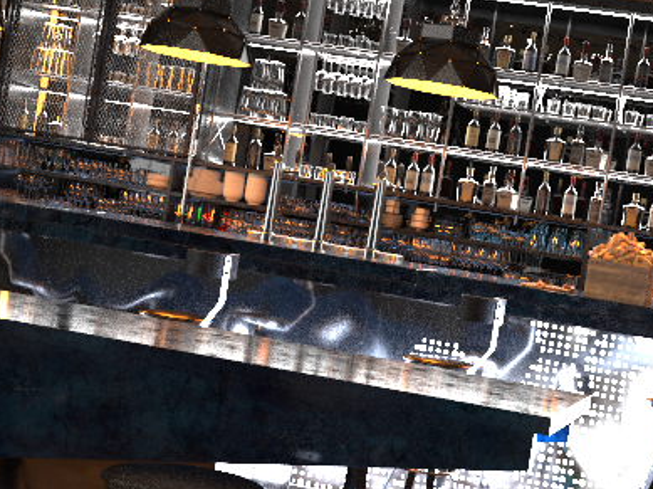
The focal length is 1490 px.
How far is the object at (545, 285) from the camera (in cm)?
713.9
